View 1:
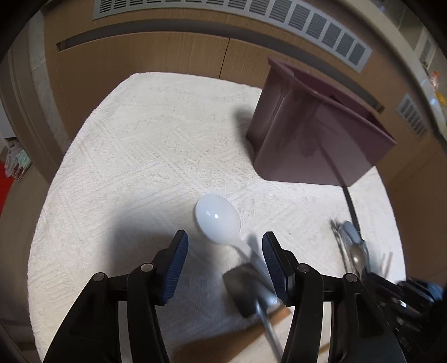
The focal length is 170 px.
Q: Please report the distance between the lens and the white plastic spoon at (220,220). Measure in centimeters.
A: 13.9
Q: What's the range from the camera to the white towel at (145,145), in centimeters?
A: 16.6
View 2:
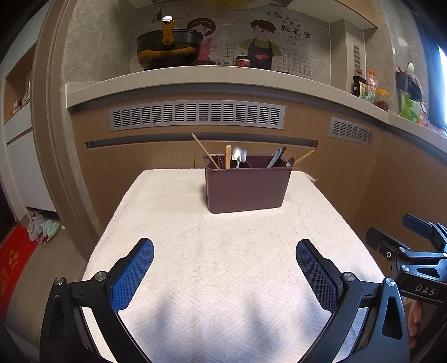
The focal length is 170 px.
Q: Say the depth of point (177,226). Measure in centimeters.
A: 32.6
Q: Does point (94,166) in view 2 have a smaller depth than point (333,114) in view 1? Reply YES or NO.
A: NO
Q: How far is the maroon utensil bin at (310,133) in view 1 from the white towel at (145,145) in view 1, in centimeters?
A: 16.0
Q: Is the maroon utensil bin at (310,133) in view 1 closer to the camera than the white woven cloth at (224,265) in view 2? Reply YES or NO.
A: YES
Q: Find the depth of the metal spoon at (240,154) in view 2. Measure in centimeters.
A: 39.3
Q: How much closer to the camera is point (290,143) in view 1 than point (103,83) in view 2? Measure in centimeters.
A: 23.8
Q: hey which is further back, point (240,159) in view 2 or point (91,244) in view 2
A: point (91,244) in view 2
